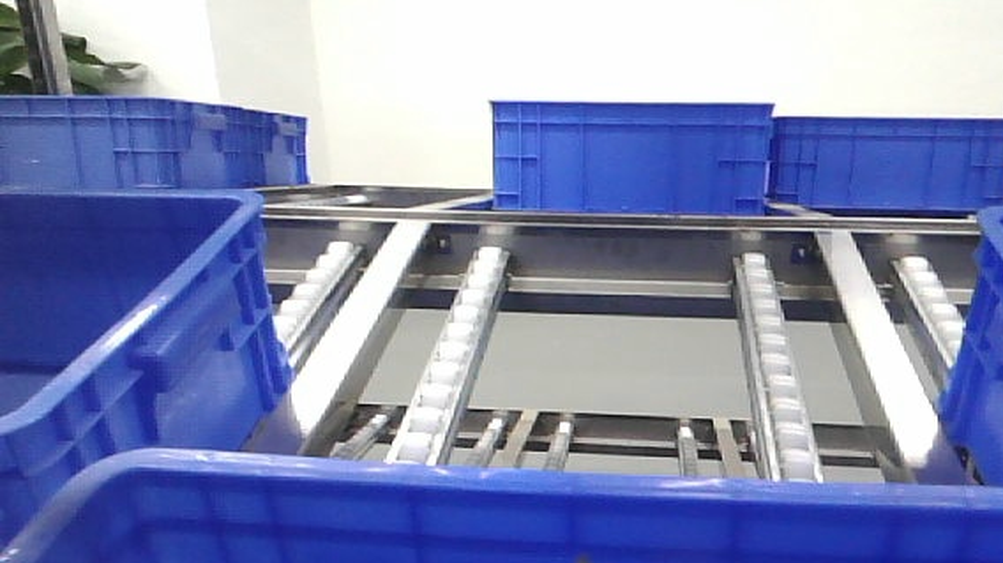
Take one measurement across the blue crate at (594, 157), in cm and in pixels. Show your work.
Physical span ≈ 42.4 cm
Opposite edges: (494, 156), (766, 159)
Span in the image = √((766 − 494)² + (159 − 156)²) = 272 px
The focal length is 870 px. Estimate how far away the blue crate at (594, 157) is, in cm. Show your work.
Depth = focal length × physical span / span in the image = 870 × 42.4 / 272 = 135.6 cm
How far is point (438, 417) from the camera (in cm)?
72.0
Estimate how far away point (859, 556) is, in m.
0.37
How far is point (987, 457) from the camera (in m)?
0.61
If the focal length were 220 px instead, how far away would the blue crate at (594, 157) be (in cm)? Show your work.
Depth = focal length × physical span / span in the image = 220 × 42.4 / 272 = 34.3 cm
